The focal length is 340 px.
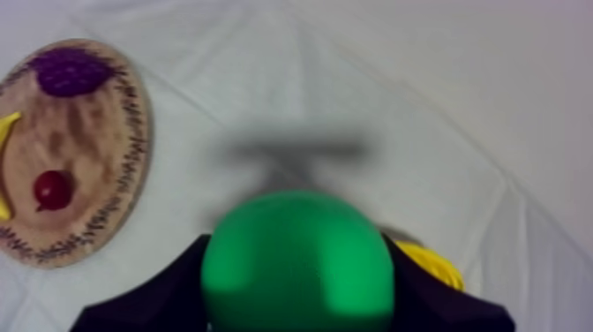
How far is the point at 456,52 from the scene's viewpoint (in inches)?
17.69

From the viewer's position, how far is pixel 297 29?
42.0 centimetres

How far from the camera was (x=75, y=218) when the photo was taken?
33.8cm

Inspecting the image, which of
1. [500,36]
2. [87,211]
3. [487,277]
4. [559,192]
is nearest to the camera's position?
[87,211]

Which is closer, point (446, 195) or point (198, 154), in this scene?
point (198, 154)

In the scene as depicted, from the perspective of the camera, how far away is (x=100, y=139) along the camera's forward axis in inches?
14.19

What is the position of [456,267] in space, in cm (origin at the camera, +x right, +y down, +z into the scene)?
(19.3, 12.8, 39.7)

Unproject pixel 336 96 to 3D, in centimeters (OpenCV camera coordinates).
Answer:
(3.7, -8.6, 41.1)

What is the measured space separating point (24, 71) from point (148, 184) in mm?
271

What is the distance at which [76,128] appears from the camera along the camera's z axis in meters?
0.360

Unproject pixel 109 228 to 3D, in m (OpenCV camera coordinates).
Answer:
(-0.222, 0.069, 0.339)

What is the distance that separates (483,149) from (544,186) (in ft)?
0.439

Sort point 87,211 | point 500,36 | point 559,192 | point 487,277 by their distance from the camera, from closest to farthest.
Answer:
point 87,211 < point 487,277 < point 559,192 < point 500,36

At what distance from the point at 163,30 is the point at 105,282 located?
324 mm

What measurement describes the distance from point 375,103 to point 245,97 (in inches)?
6.26

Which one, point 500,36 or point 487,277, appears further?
point 500,36

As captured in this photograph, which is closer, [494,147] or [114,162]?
[114,162]

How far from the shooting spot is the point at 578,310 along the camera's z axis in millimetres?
414

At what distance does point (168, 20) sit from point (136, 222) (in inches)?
10.28

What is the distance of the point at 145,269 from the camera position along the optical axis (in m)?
0.347

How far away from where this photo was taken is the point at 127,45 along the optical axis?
0.386 meters

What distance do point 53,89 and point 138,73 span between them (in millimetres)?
116

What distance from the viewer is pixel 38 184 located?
30.6cm
